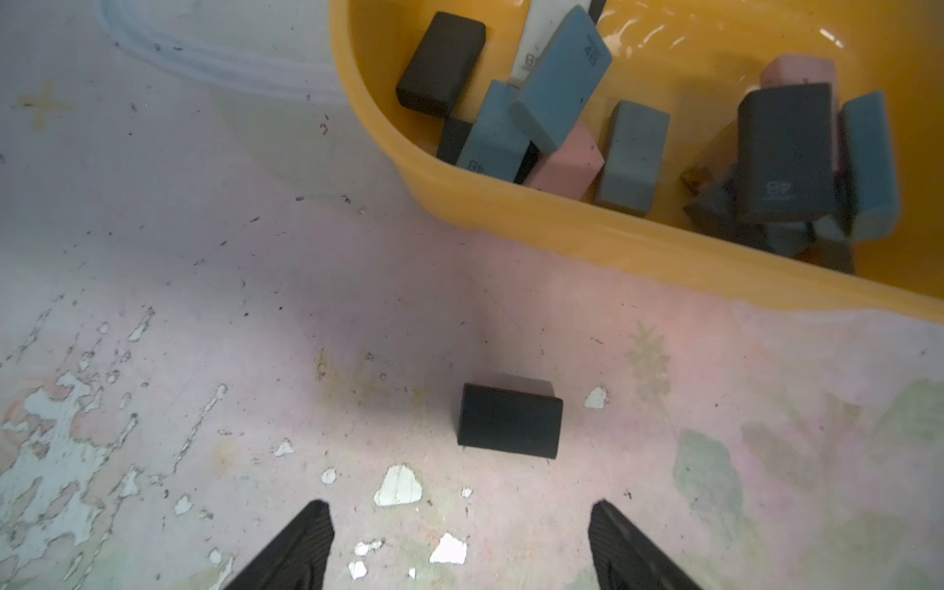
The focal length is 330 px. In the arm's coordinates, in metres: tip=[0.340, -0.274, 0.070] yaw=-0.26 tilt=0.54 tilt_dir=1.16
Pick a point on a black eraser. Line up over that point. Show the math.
Black eraser: pixel (507, 428)
Spot straight below the gripper: (453, 441)
Error right in the image ≈ 0.023 m
Error up in the image ≈ 0.005 m
Image right, in the arm's axes = (cos(yaw), sin(yaw)) = (cos(-0.26), sin(-0.26)) = (0.966, -0.257)
Image up, in the arm's axes = (-sin(yaw), cos(yaw)) = (0.257, 0.966)
Move = error right · image right + error up · image up = 0.023 · (0.966, -0.257) + 0.005 · (0.257, 0.966) = (0.024, -0.001) m
Target = tip + move = (0.340, -0.274) + (0.024, -0.001) = (0.364, -0.275) m
Distance to move = √(0.024² + (-0.001)²) = 0.024 m
Lined up before the move (within 0.02 m)? 0.024 ≥ 0.02, so no
